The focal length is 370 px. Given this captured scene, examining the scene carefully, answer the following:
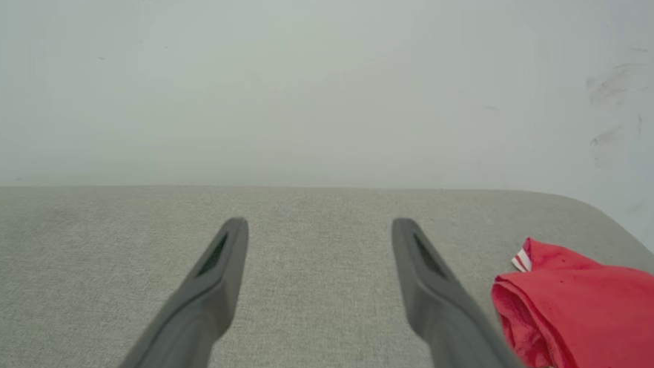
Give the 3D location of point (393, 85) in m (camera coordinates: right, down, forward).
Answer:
(0.107, -0.159, 0.607)

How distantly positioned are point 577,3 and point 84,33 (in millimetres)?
762

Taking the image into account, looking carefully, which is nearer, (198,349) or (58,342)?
(198,349)

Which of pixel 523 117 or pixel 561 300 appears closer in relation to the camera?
pixel 561 300

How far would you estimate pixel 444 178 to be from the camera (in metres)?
0.68

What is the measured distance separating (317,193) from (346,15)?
0.910ft

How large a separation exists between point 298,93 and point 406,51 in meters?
0.18

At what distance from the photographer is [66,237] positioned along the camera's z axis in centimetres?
39.5

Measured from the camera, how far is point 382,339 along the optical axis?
0.898 ft

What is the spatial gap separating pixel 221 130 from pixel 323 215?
31.1 centimetres

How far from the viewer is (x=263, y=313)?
29.3 centimetres

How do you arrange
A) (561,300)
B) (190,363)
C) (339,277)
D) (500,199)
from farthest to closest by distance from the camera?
(500,199) > (339,277) > (561,300) > (190,363)

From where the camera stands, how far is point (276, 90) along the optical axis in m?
0.62

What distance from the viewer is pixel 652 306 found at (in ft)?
0.86

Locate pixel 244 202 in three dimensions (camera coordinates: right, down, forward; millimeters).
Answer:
(-108, 24, 470)

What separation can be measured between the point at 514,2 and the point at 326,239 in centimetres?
45.4

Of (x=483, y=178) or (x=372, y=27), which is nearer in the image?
(x=372, y=27)

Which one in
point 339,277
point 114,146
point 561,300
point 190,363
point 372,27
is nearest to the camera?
point 190,363

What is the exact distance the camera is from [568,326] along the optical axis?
243 millimetres

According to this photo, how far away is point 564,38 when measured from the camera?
1.861 feet

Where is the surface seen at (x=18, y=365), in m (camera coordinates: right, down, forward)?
(-0.231, 0.136, 0.248)

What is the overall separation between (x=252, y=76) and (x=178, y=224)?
11.71 inches

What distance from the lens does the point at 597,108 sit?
0.61 meters
